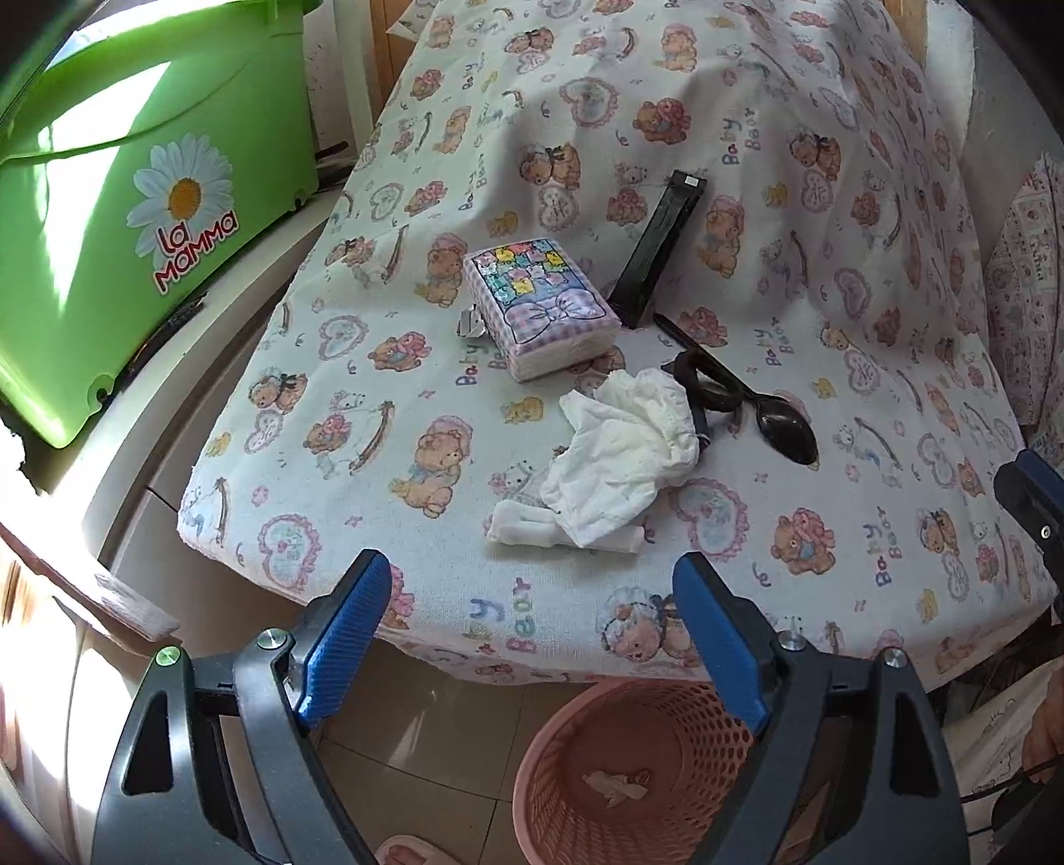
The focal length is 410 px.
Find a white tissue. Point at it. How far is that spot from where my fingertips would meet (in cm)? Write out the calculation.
Where the fingertips would meet: at (528, 550), depth ≈ 13.1 cm
White tissue: at (633, 446), depth ≈ 14.9 cm
Forward = object depth − fingertip depth = 14.9 − 13.1 = 1.8 cm
Right of the fingertips ≈ 3.9 cm
Down from the fingertips ≈ -3.4 cm
Straight-line distance = √(forward² + right² + down²) = √(1.8² + 3.9² + (-3.4)²) = 5.5 cm
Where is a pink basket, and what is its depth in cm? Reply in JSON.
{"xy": [630, 728], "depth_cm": 42.1}
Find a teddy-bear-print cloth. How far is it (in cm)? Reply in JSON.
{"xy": [825, 259], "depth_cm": 19.5}
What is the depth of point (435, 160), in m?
0.232
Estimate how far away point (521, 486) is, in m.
0.158
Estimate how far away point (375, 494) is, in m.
0.157
